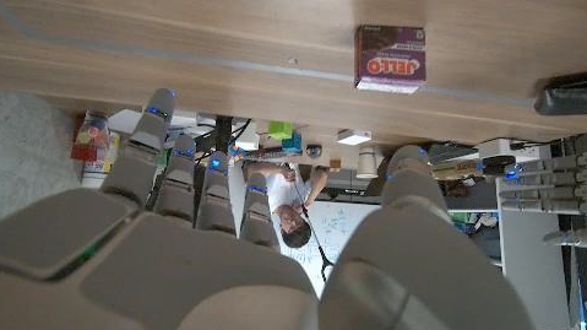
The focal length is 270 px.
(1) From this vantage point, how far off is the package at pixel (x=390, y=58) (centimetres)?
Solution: 35.9
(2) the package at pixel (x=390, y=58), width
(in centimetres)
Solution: 9.2
